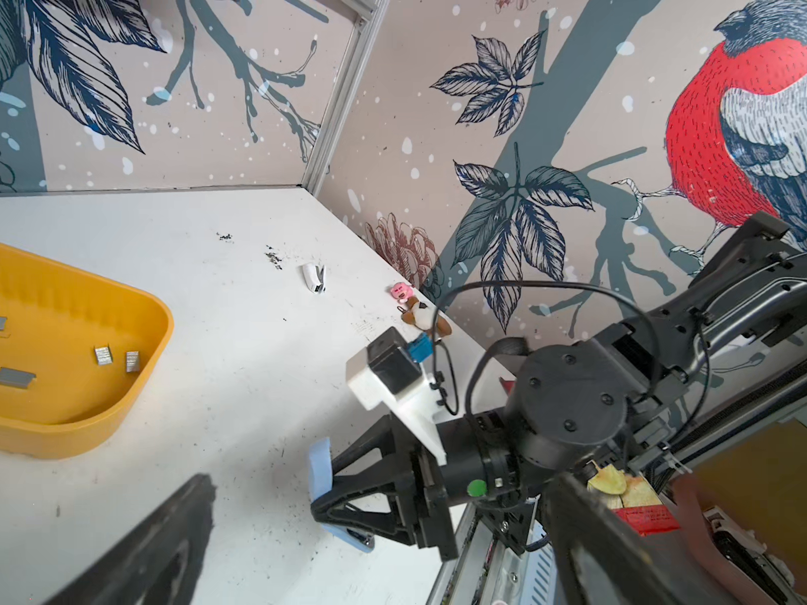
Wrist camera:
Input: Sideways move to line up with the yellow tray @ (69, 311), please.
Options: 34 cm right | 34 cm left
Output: 34 cm left
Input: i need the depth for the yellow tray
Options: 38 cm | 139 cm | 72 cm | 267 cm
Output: 38 cm
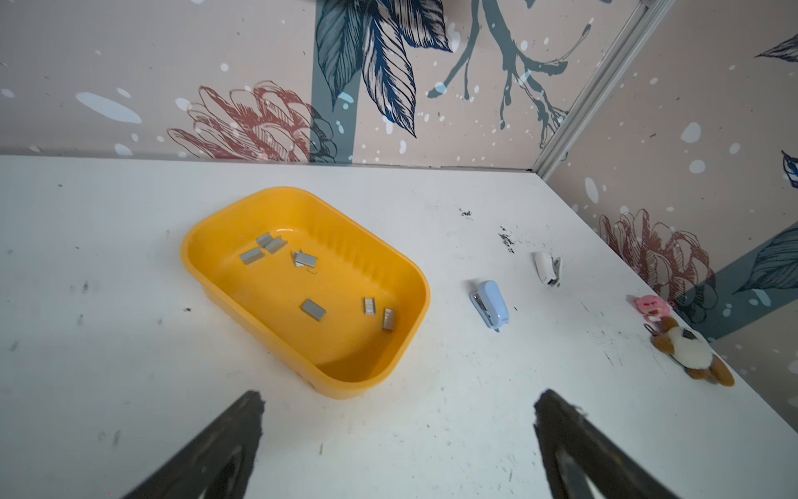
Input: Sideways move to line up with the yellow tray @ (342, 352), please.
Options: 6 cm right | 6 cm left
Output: 6 cm left
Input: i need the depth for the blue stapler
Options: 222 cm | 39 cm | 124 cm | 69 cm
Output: 39 cm
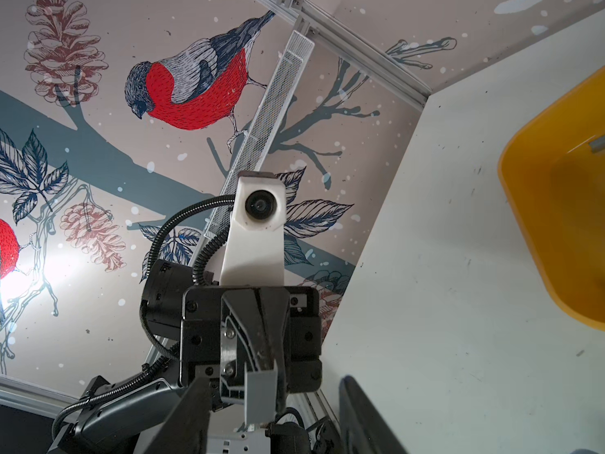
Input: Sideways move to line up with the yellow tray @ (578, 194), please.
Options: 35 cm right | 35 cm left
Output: 35 cm right
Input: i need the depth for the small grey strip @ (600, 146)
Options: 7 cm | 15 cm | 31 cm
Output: 31 cm
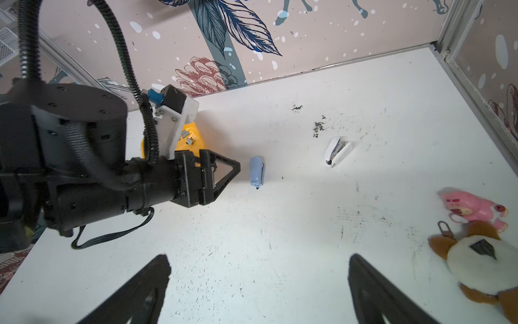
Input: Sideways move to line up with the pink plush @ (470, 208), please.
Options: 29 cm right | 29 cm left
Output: 29 cm right
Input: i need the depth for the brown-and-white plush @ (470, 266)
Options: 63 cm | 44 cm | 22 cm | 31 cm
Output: 22 cm
